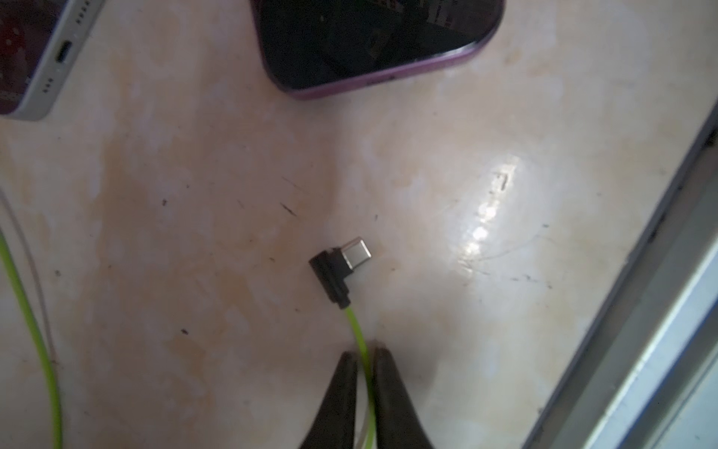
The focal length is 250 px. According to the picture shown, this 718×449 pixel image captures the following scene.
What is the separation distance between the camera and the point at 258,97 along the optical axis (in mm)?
86

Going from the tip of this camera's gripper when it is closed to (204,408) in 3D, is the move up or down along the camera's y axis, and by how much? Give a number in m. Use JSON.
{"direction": "down", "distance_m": 0.028}

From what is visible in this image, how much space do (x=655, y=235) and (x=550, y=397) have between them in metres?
0.061

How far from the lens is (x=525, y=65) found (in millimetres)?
73

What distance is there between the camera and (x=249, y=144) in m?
0.089

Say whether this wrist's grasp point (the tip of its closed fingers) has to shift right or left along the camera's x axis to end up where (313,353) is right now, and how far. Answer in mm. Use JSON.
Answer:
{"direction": "left", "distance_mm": 20}

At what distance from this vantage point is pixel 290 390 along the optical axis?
0.105m

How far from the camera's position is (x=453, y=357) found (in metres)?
0.093

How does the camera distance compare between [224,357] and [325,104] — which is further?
[224,357]

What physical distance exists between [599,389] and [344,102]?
12.9 centimetres

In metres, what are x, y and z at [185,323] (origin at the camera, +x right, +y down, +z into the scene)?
(-0.075, 0.040, 0.107)

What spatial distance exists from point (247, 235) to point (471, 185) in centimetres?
8.1

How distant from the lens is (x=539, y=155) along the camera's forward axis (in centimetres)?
7.7

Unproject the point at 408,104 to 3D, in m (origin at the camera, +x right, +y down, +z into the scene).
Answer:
(0.014, -0.035, 0.079)

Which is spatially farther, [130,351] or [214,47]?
[130,351]

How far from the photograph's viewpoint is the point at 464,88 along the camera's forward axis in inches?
3.01

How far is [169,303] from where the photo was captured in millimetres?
106

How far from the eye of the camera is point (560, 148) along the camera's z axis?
2.98 inches

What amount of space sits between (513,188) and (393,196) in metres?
0.038

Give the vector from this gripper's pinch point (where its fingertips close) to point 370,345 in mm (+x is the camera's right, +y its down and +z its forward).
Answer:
(3, -6, 1)

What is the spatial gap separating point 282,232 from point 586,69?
0.105 meters

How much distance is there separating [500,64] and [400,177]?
4.2cm

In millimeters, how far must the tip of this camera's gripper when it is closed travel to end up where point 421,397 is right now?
26

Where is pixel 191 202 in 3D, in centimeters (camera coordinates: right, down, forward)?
(-6.6, -0.7, 9.6)

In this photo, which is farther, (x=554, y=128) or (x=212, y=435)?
(x=212, y=435)
